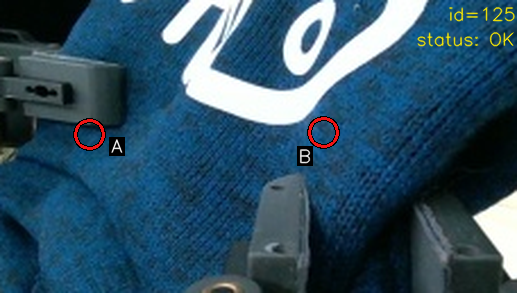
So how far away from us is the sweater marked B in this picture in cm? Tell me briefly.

9.5 centimeters or so.

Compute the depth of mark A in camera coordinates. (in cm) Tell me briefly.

It's about 20.5 centimeters away.

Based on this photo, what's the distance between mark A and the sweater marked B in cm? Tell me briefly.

I get 13.6 centimeters.

